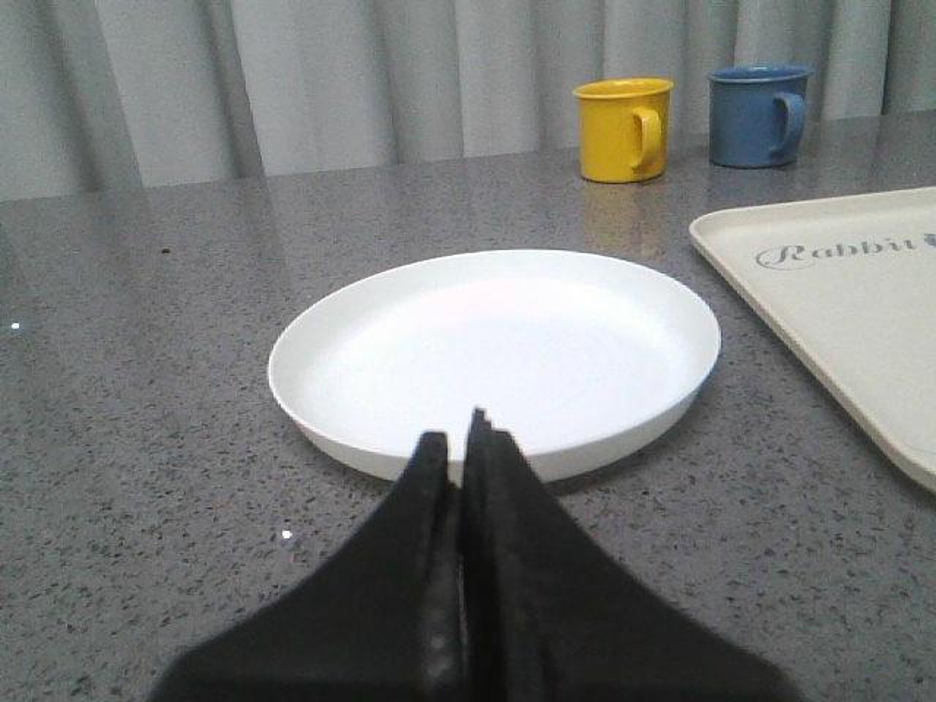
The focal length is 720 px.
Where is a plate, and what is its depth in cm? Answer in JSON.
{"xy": [497, 360], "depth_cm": 31.7}
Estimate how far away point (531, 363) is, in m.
0.311
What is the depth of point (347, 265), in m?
0.459
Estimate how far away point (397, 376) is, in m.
0.312
